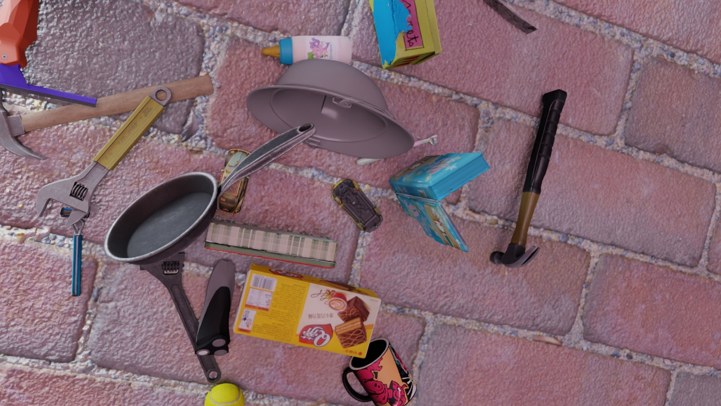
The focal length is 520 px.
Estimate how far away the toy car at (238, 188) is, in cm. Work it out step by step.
Edge pixels: (241, 149), (227, 215)
Physical span across the view ≈ 11.0 cm
Span in pixels = √((241 - 227)² + (215 - 149)²) = 67 px
Depth = focal length × physical span / span in pixels = 520 × 11.0 / 67 = 85.4 cm
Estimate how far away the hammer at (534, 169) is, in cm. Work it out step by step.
Edge pixels: (566, 93), (509, 267)
Physical span across the view ≈ 33.0 cm
Span in pixels = √((566 - 509)² + (267 - 93)²) = 183 px
Depth = focal length × physical span / span in pixels = 520 × 33.0 / 183 = 93.8 cm
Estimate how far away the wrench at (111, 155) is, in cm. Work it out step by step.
Edge pixels: (37, 213), (171, 96)
Physical span across the view ≈ 27.4 cm
Span in pixels = √((171 - 37)² + (213 - 96)²) = 178 px
Depth = focal length × physical span / span in pixels = 520 × 27.4 / 178 = 80.0 cm
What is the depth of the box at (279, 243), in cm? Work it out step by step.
Edge pixels: (207, 232), (336, 254)
Physical span across the view ≈ 21.2 cm
Span in pixels = √((336 - 207)² + (254 - 232)²) = 131 px
Depth = focal length × physical span / span in pixels = 520 × 21.2 / 131 = 84.2 cm
